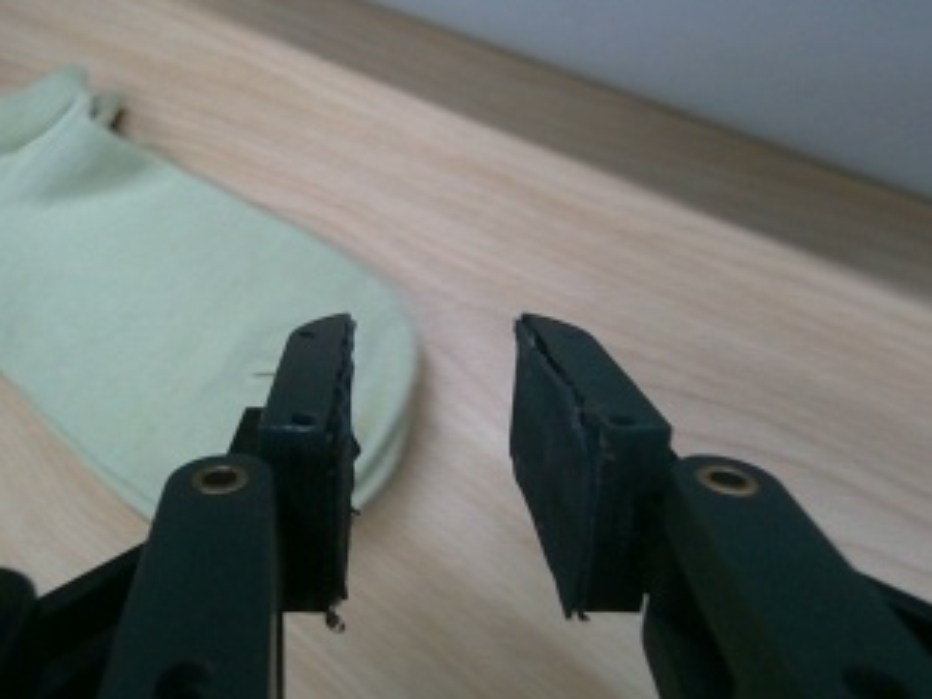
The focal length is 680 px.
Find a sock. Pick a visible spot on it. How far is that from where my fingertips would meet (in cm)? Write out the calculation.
Where the fingertips would meet: pixel (431, 365), depth ≈ 11.2 cm
Sock: pixel (125, 287), depth ≈ 19.3 cm
Ahead = object depth − fingertip depth = 19.3 − 11.2 = 8.1 cm
Right of the fingertips ≈ -8.1 cm
Down from the fingertips ≈ -1.8 cm
Total distance = √(ahead² + right² + down²) = √(8.1² + (-8.1)² + (-1.8)²) = 11.6 cm
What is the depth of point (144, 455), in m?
0.17
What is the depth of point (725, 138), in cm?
17.1
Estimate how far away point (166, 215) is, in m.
0.20
